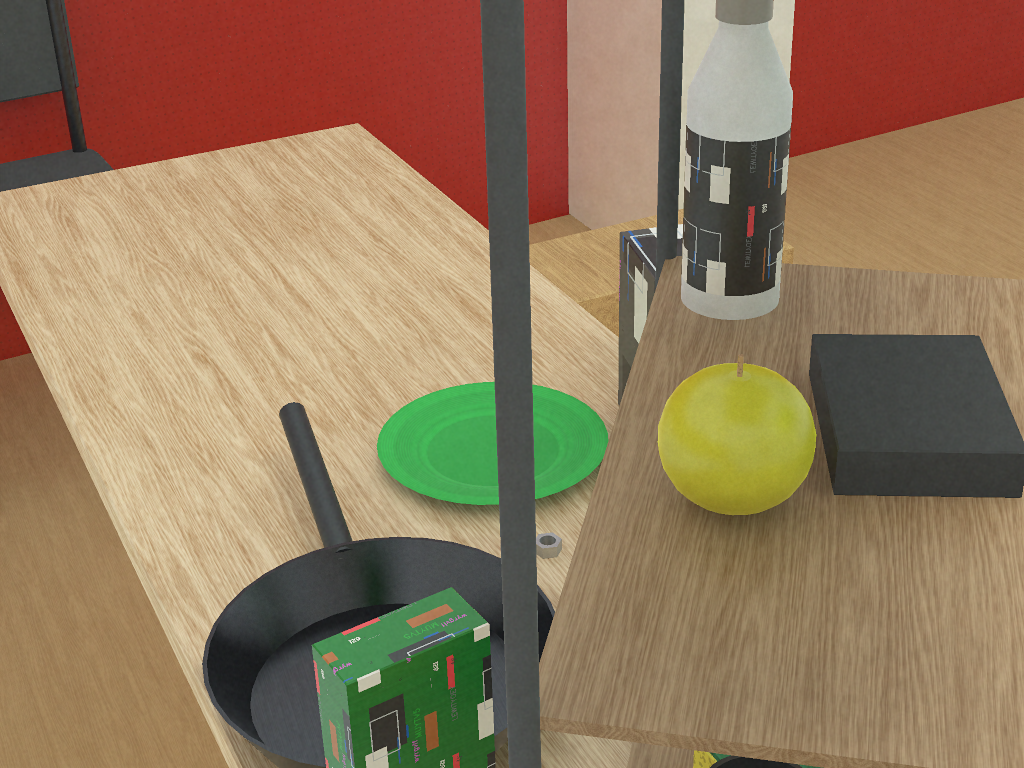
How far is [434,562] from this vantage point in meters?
1.115

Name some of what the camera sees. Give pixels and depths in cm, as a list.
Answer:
- box (914,417): 71.2 cm
- plate (462,443): 130.9 cm

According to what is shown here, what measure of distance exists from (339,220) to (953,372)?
3.584 feet

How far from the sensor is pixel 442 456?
1292 millimetres

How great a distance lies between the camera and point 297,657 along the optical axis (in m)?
1.069

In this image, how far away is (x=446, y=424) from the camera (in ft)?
4.382

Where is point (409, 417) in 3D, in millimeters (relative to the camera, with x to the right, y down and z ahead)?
(-90, 29, 1333)

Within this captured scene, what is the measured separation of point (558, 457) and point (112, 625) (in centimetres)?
135.3

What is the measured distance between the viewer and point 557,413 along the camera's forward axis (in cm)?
133.6

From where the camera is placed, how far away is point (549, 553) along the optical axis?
1167 mm

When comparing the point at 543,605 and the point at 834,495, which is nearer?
the point at 834,495

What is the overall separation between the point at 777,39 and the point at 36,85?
151.7cm

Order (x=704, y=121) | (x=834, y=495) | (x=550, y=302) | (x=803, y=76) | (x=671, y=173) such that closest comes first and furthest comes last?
(x=834, y=495)
(x=704, y=121)
(x=671, y=173)
(x=550, y=302)
(x=803, y=76)

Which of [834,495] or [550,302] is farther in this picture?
[550,302]

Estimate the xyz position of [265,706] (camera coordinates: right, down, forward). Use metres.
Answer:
(-0.167, 0.218, 1.026)

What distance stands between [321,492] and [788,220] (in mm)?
2717

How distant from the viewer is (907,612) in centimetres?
62.7

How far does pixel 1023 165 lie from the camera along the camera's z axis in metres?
3.967
